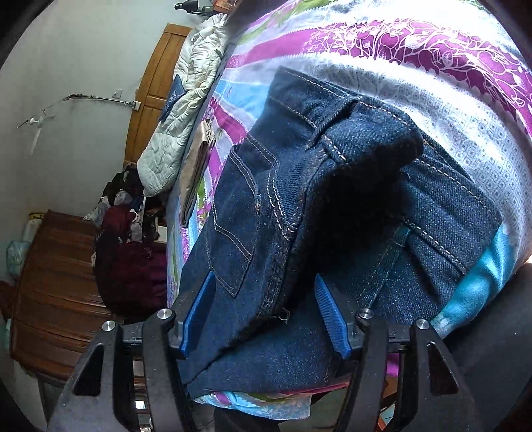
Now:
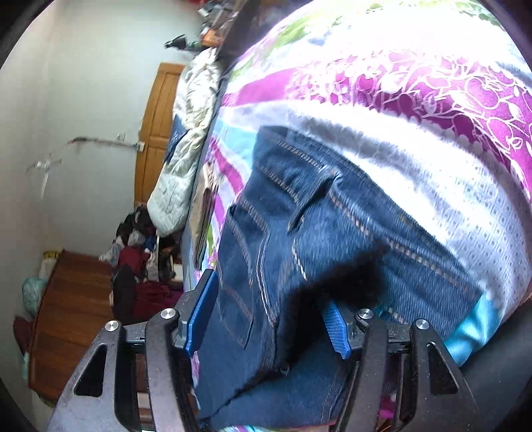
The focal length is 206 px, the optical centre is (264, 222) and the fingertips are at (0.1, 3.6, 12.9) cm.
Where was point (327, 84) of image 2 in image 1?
[349, 41]
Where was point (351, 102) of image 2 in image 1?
[372, 55]
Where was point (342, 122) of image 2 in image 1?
[363, 68]
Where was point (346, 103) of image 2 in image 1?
[368, 55]
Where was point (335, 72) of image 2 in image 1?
[358, 32]
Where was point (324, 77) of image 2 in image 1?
[346, 36]
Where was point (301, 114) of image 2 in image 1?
[319, 63]
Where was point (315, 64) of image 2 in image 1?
[338, 25]
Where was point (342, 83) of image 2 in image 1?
[366, 40]
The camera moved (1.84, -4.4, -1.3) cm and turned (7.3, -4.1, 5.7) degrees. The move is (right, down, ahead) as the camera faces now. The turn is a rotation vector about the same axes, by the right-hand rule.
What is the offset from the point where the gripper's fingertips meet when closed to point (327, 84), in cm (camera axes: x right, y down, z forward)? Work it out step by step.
Match in image 1: (349, 41)
Lens distortion: too large to triangulate
Depth ≈ 17.7 cm
Right of the camera ≈ 6.8 cm
Down from the camera ≈ -14.9 cm
From the fingertips = (right, down, depth) − fingertips = (6.8, -14.9, 17.7) − (0.1, 3.6, 12.9) = (6.7, -18.5, 4.8) cm
Would the fingertips close on that exact spot? no
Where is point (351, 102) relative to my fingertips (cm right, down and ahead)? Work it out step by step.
Match in image 1: (372, 55)
Lens distortion: too large to triangulate
Depth ≈ 15.0 cm
Right of the camera ≈ 7.8 cm
Down from the camera ≈ -10.8 cm
From the fingertips = (right, down, depth) − fingertips = (7.8, -10.8, 15.0) − (0.1, 3.6, 12.9) = (7.7, -14.4, 2.1) cm
Would the fingertips close on that exact spot? no
